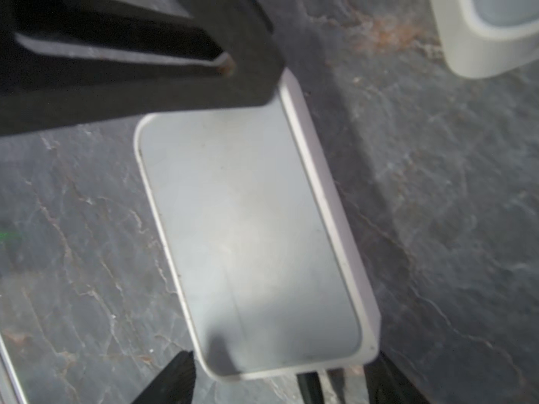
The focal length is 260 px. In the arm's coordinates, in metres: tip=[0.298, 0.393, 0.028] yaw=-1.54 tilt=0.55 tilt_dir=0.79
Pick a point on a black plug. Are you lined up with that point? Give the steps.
Black plug: pixel (312, 394)
Going straight down, the gripper lands at: (277, 365)
Error right in the image ~ 0.011 m
Error up in the image ~ -0.013 m
Image right, in the arm's axes = (cos(yaw), sin(yaw)) = (cos(-1.54), sin(-1.54)) = (0.031, -1.000)
Image up, in the arm's axes = (-sin(yaw), cos(yaw)) = (1.000, 0.031)
Move = error right * image right + error up * image up = 0.011 * (0.031, -1.000) + (-0.013) * (1.000, 0.031) = (-0.013, -0.011) m
New position = tip + move = (0.298, 0.393) + (-0.013, -0.011) = (0.285, 0.382) m
Length of the move = sqrt((-0.013)**2 + (-0.011)**2) = 0.017 m
Lined up (within 0.02 m)? 0.017 < 0.02, so yes
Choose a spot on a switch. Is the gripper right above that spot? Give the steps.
Switch: pixel (250, 244)
Going straight down, the gripper lands at: (277, 365)
Error right in the image ~ -0.007 m
Error up in the image ~ 0.043 m
Image right, in the arm's axes = (cos(yaw), sin(yaw)) = (cos(-1.54), sin(-1.54)) = (0.031, -1.000)
Image up, in the arm's axes = (-sin(yaw), cos(yaw)) = (1.000, 0.031)
Move = error right * image right + error up * image up = -0.007 * (0.031, -1.000) + 0.043 * (1.000, 0.031) = (0.043, 0.008) m
New position = tip + move = (0.298, 0.393) + (0.043, 0.008) = (0.341, 0.401) m
Length of the move = sqrt(0.043**2 + 0.008**2) = 0.044 m
Lined up (within 0.02 m)? 0.044 >= 0.02, so no
